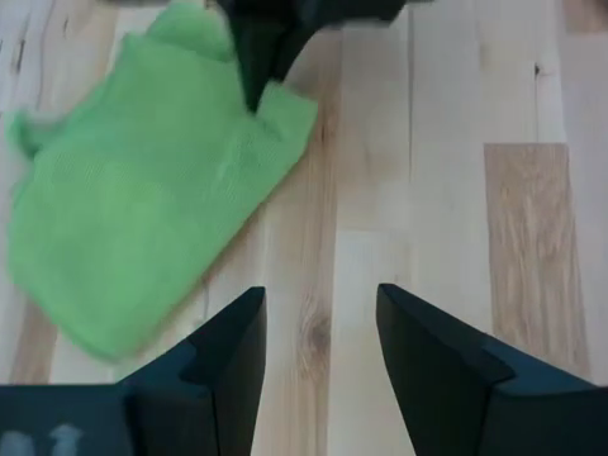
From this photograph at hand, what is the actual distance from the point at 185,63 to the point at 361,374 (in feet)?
0.733

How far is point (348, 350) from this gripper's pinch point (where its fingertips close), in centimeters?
13.3

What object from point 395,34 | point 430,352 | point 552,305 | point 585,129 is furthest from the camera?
point 395,34

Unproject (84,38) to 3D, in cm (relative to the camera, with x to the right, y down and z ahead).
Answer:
(-17.2, -14.8, 31.1)

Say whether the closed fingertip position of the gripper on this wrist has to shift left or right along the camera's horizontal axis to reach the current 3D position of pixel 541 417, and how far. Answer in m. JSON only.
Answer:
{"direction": "right", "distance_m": 0.024}

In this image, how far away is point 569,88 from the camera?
25.8 cm

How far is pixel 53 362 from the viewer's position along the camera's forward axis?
0.819 ft

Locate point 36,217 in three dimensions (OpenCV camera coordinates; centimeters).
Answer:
(-16.8, -0.7, 24.7)

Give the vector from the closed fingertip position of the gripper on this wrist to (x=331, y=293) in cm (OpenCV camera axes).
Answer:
(1.2, 1.8, 13.2)

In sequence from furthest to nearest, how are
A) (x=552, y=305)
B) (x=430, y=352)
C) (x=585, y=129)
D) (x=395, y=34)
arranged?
(x=395, y=34), (x=585, y=129), (x=552, y=305), (x=430, y=352)

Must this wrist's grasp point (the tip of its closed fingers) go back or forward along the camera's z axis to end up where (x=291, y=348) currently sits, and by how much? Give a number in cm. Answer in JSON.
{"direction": "forward", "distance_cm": 12.6}

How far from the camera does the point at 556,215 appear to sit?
24.0 cm

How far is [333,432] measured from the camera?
22.2cm

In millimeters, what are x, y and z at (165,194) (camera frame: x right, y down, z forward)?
(-85, -20, 246)

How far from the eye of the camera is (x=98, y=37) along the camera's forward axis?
1.015ft

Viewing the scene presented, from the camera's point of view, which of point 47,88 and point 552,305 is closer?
point 552,305

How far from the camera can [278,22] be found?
21.5 cm

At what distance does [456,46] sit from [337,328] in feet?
0.647

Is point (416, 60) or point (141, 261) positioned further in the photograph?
point (416, 60)

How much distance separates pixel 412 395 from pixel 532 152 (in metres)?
0.216

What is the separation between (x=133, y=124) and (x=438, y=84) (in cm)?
19.9

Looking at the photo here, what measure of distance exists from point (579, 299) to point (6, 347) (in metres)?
0.347

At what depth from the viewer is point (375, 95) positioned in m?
0.271

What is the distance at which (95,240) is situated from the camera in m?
0.244

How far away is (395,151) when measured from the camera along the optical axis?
0.260m

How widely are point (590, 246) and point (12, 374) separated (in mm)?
357
